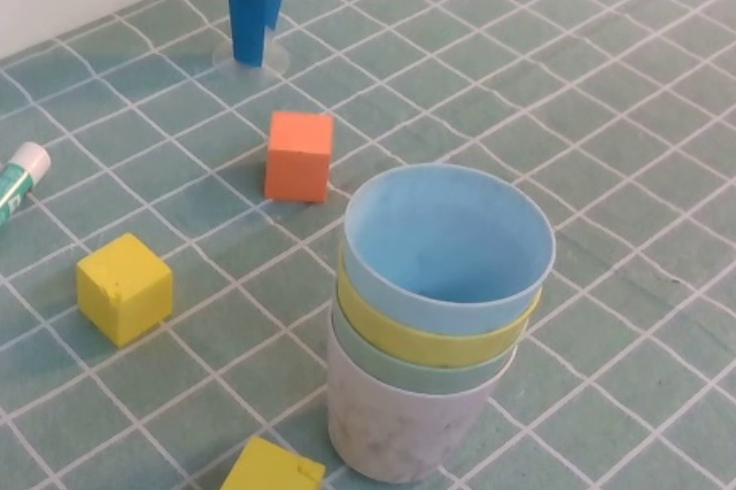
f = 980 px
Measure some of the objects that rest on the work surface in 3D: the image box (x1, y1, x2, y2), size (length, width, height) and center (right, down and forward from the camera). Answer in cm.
- yellow cube: [77, 234, 172, 347], [3.9, 3.5, 3.8], [-12.3, 2.7, 48.1] cm

